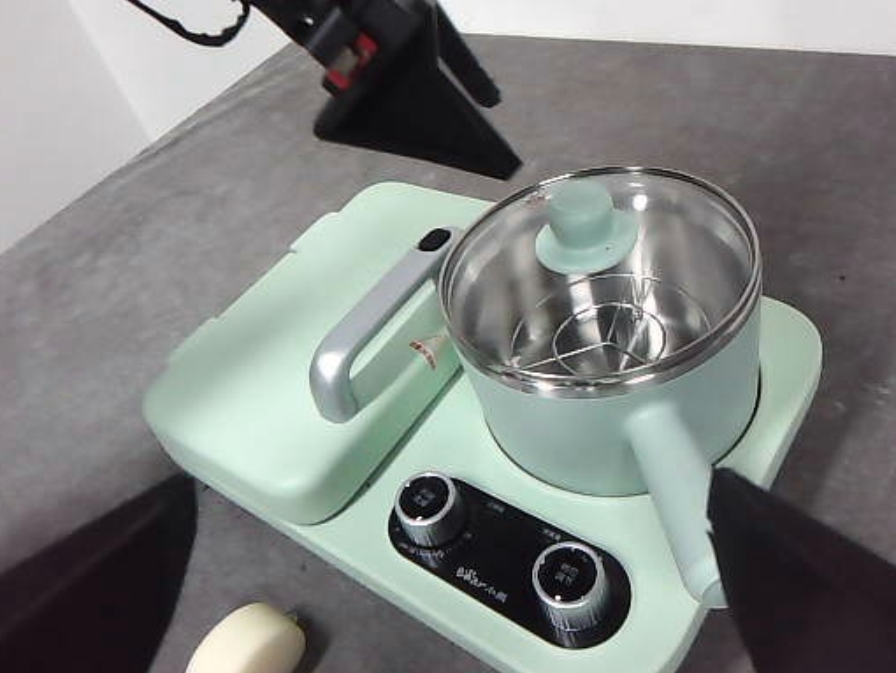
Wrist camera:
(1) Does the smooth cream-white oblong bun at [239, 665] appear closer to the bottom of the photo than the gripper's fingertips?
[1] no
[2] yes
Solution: 2
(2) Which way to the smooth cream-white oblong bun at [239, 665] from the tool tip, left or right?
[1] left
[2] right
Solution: 1
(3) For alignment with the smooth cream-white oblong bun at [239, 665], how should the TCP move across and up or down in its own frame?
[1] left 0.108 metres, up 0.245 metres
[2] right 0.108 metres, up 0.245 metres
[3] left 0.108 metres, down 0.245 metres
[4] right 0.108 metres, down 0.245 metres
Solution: 3
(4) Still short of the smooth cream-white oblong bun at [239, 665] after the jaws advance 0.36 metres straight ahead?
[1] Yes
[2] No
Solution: 2
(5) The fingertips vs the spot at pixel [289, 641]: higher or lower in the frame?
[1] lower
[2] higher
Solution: 2
